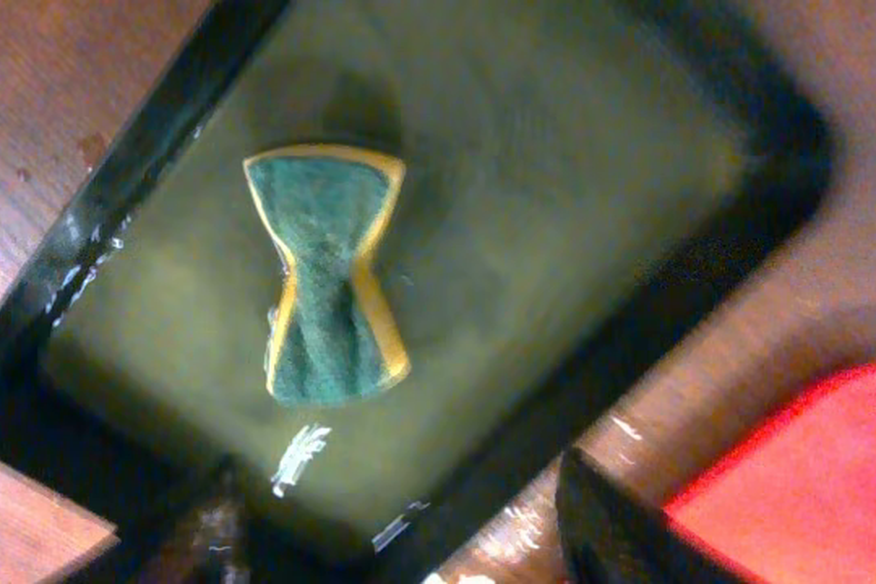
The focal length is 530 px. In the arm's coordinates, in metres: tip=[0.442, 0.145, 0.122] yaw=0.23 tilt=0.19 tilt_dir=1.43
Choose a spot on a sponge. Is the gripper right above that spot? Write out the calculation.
Sponge: at (323, 185)
Spot straight below the gripper: (380, 307)
Gap right in the picture ≈ -0.018 m
Gap up in the picture ≈ 0.045 m
Picture right, in the arm's axes = (cos(yaw), sin(yaw)) = (cos(0.23), sin(0.23)) = (0.974, 0.228)
Picture up, in the arm's axes = (-sin(yaw), cos(yaw)) = (-0.228, 0.974)
Move = gap right × picture right + gap up × picture up = -0.018 × (0.974, 0.228) + 0.045 × (-0.228, 0.974) = (-0.028, 0.040) m
Target = tip + move = (0.442, 0.145) + (-0.028, 0.040) = (0.414, 0.185) m
Length of the move = √((-0.028)² + 0.040²) = 0.049 m
Lined up (within 0.02 m)? 0.049 ≥ 0.02, so no
